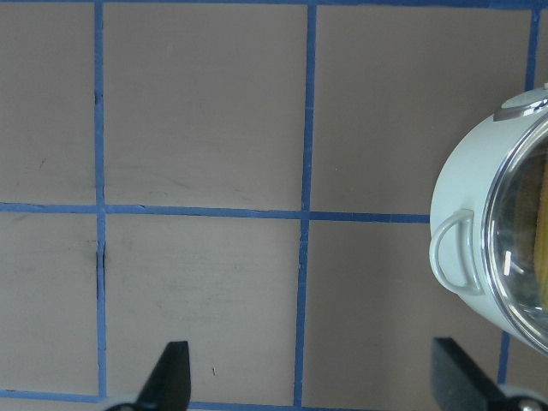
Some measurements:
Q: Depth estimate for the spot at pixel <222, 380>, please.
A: 47.6 centimeters
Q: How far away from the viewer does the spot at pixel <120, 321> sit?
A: 47.5 centimeters
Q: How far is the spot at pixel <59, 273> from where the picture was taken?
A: 47.2 centimeters
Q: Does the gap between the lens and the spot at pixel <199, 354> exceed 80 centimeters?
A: No
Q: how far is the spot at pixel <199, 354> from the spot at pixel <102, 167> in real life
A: 24.9 centimeters
